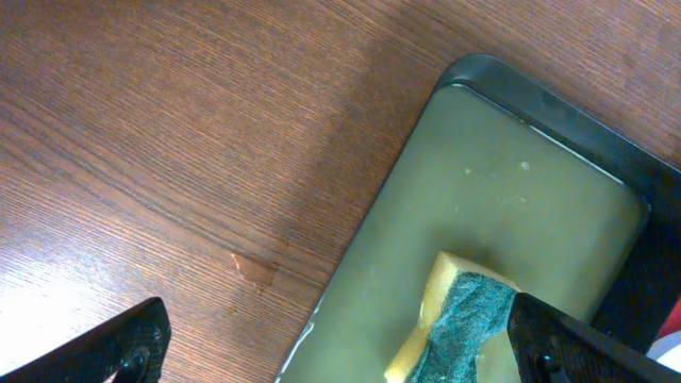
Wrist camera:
Question: Scrolling through this picture from its lower end, which of the shallow pale liquid at (493, 197) or the sponge at (469, 294) do you come across first?
Answer: the sponge

Question: With 12 o'clock as straight ahead, which is closer to the direction of the shallow pale liquid at (493, 197) for a viewer in front of the camera looking back at it: 3 o'clock or 9 o'clock?
Answer: 9 o'clock

Question: In a sideways sweep starting at the far right edge of the camera view, does the gripper line up with the shallow pale liquid at (493, 197) before or after its current spot?
Answer: before

